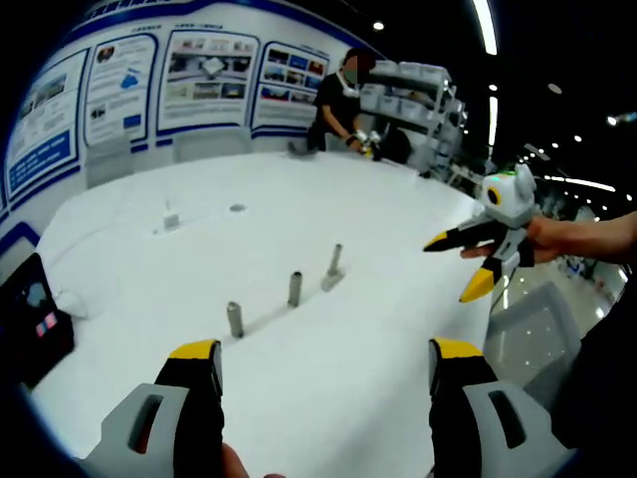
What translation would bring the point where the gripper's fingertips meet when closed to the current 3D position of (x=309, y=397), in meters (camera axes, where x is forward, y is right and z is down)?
(0.066, -0.017, 0.105)

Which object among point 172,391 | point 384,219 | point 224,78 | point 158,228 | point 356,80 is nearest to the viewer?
point 172,391

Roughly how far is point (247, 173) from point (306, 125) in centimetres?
212.6

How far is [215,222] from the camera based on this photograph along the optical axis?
419 millimetres

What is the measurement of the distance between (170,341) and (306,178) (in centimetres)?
69.8

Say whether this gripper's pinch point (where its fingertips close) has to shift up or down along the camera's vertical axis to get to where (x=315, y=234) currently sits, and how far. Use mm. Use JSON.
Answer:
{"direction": "up", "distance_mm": 79}

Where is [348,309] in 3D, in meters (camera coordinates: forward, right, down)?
(0.298, 0.040, 0.095)

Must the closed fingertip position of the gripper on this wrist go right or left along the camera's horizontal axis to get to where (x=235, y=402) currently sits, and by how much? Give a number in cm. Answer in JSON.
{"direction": "left", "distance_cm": 9.2}

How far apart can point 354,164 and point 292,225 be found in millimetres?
878

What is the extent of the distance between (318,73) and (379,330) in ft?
9.36

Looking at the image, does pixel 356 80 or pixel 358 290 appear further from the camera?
pixel 356 80

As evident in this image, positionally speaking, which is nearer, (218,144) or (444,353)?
(444,353)

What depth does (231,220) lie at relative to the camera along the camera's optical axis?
0.43m

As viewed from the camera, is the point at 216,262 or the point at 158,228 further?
the point at 158,228

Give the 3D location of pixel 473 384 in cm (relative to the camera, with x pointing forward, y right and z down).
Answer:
(5.3, 6.0, 5.6)

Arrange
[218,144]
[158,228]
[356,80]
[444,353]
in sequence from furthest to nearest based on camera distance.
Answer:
[356,80] > [218,144] > [158,228] > [444,353]

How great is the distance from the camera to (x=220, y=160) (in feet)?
2.77

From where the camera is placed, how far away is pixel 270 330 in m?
0.24

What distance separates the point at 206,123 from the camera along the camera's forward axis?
1.57 m

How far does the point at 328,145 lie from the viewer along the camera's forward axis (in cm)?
144.4

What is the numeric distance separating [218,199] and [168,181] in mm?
284

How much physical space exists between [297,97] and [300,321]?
259.3 centimetres

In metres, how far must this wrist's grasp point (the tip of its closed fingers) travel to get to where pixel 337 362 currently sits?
0.14

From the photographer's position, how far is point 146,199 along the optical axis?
0.45 meters

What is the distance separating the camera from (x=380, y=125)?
3532 millimetres

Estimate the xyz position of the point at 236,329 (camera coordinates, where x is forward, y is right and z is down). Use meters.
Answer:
(0.214, -0.098, 0.097)

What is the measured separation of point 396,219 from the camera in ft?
1.99
